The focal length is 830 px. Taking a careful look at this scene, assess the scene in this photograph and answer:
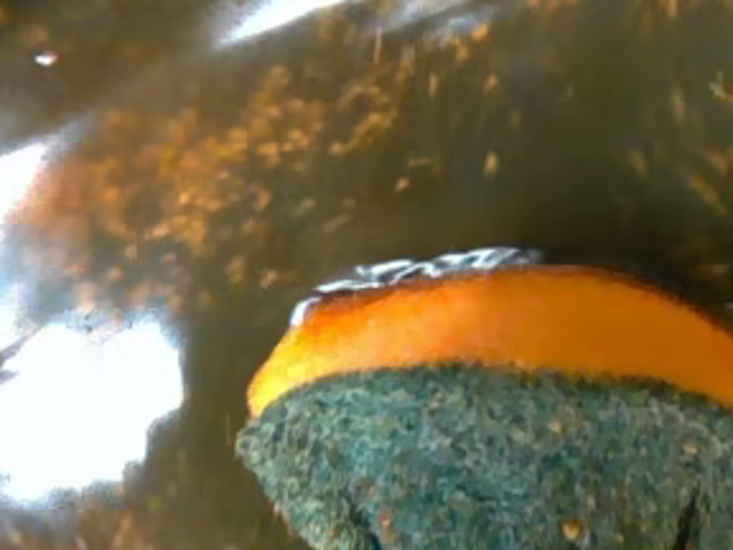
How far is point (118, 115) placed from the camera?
9.6 centimetres

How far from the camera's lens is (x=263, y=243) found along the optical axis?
3.71 inches

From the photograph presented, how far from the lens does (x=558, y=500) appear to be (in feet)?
0.211

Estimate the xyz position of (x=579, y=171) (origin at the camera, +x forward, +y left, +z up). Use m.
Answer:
(0.087, -0.023, 0.011)

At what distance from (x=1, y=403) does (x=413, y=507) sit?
5.9cm

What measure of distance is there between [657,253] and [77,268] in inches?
2.55

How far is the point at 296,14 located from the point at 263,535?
6.1 cm

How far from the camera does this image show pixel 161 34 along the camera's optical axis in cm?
9.4

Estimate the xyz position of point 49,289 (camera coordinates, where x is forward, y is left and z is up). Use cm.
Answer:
(10.2, 3.5, -0.2)

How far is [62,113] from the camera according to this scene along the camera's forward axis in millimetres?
97

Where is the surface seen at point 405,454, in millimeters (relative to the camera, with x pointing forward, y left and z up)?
(68, -3, -15)

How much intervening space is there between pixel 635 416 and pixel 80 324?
0.066 meters

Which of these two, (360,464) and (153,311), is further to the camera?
(153,311)

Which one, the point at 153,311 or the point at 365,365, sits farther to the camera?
the point at 153,311

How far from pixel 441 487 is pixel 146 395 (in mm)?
47

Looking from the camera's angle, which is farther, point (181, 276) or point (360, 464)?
point (181, 276)

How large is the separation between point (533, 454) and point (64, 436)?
0.063 meters

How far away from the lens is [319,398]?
0.238ft

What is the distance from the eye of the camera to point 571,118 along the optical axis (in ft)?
0.281

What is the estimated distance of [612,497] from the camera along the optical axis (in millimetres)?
64

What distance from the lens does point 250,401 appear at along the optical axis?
0.095 meters
